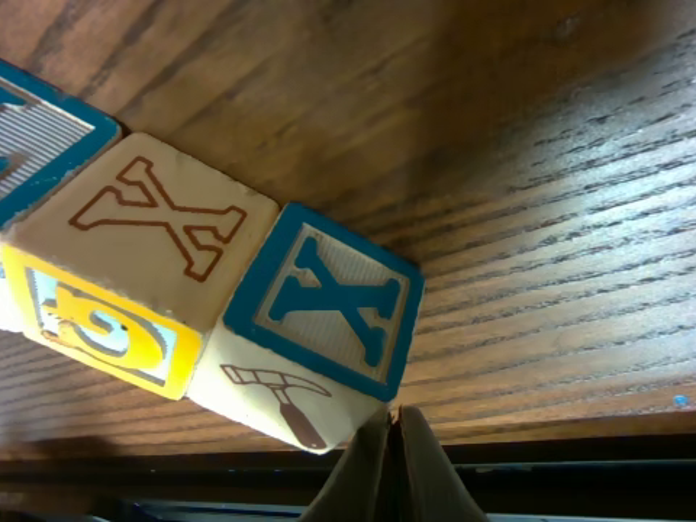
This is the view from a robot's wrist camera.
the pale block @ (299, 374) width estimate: 3.0cm
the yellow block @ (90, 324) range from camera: 7.4cm
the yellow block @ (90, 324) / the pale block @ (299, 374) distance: 3.4cm
